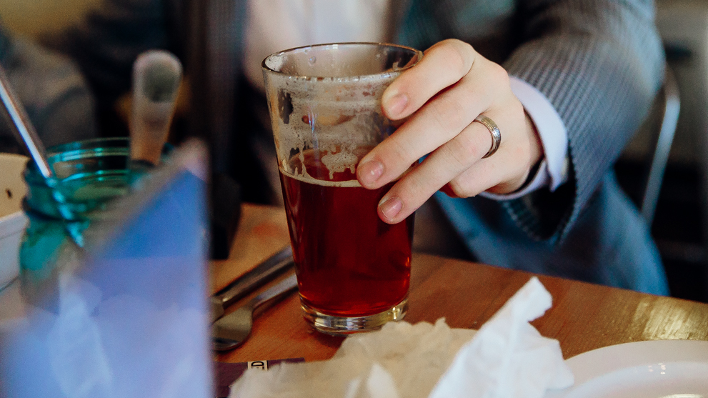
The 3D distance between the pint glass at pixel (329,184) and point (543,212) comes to 25.3 centimetres.
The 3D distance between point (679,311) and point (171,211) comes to 29.9 centimetres.
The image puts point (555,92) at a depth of 73.1 centimetres.
